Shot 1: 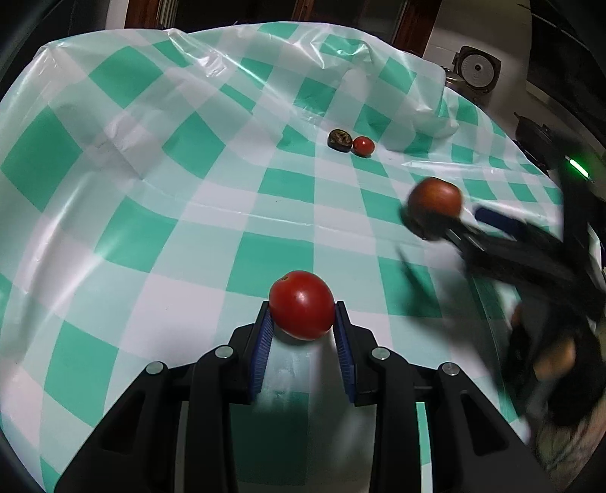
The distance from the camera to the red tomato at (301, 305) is 10.6 centimetres.
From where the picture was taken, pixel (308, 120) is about 34.3 centimetres away.
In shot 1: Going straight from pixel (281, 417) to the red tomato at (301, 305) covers 6.2 centimetres.
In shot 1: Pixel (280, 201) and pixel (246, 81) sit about 22.4 centimetres from each other.
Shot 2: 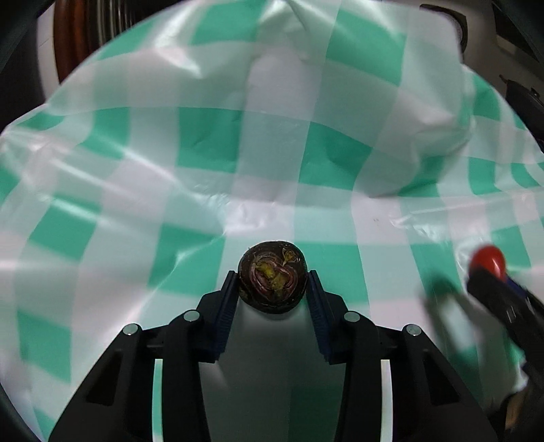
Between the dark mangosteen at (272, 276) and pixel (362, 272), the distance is 8.6 centimetres.
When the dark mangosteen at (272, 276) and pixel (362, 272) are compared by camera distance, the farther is pixel (362, 272).
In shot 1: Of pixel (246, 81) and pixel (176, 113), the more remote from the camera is pixel (246, 81).
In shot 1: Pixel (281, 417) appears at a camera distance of 9.7 centimetres.
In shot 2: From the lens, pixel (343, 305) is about 8.5 centimetres away.
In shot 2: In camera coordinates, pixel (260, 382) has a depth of 10.1 centimetres.
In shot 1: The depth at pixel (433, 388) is 6.2 centimetres.
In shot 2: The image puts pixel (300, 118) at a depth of 14.9 centimetres.
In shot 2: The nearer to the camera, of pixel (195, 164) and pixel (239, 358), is pixel (239, 358).
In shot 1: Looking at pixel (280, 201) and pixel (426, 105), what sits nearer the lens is pixel (280, 201).
